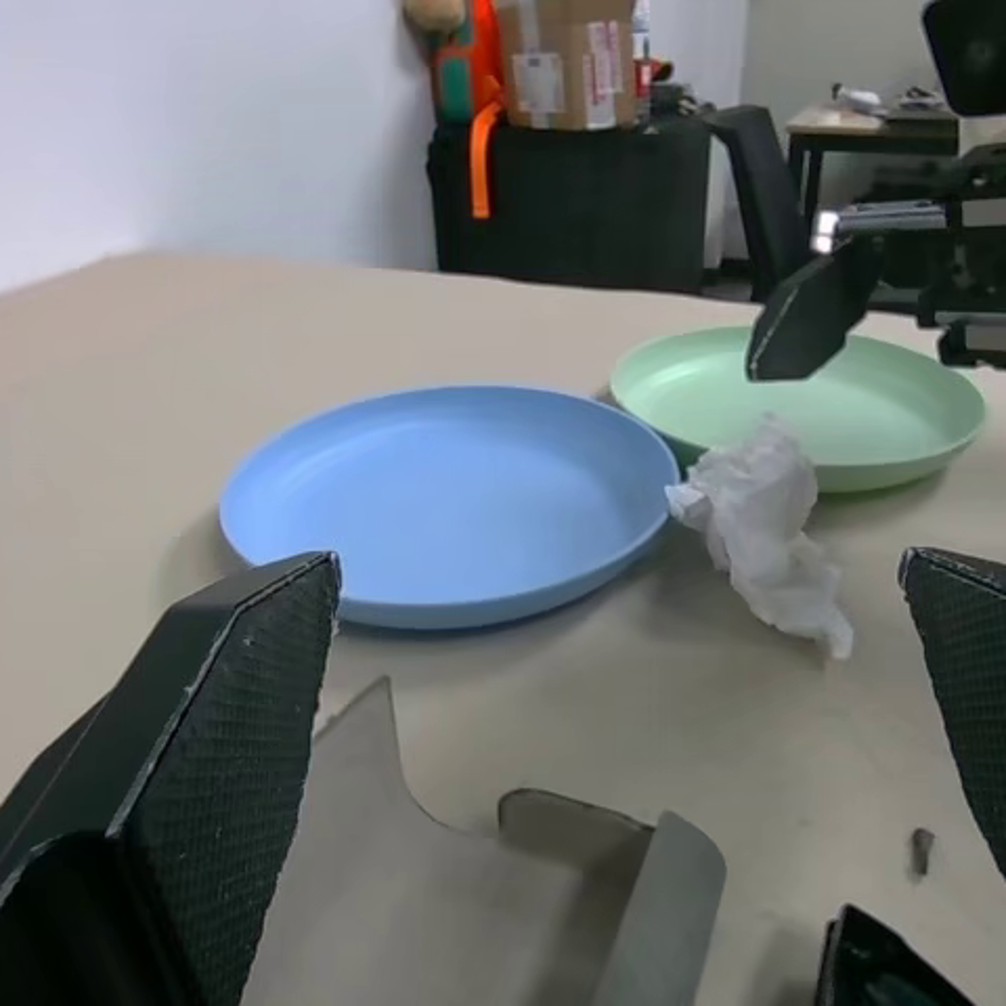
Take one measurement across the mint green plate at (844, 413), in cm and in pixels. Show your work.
Real size ~ 18.7 cm
Endpoints: (615, 397), (981, 424)
Size in the image = sqrt((981 - 615)**2 + (424 - 397)**2) = 367 px
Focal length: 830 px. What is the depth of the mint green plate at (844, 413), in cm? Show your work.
Depth = focal length * real size / size in the image = 830 * 18.7 / 367 = 42.3 cm
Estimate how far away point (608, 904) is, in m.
0.201
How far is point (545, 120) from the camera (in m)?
1.300
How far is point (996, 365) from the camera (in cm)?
25.1
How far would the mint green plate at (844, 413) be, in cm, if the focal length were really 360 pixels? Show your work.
Depth = focal length * real size / size in the image = 360 * 18.7 / 367 = 18.3 cm
